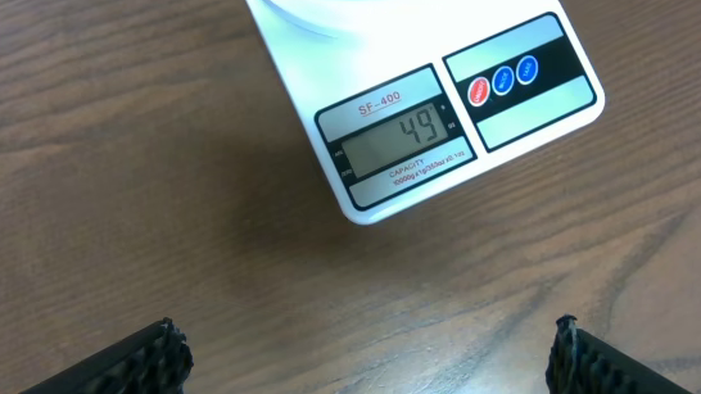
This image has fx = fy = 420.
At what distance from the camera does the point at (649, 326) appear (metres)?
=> Approximately 0.202 m.
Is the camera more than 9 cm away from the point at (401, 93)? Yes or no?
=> Yes.
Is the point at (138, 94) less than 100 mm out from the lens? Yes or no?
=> No.
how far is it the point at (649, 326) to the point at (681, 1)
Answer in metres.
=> Approximately 0.191 m.
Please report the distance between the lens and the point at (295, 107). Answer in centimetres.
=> Approximately 21.4 cm.
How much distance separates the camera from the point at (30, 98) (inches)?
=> Approximately 9.7 in.
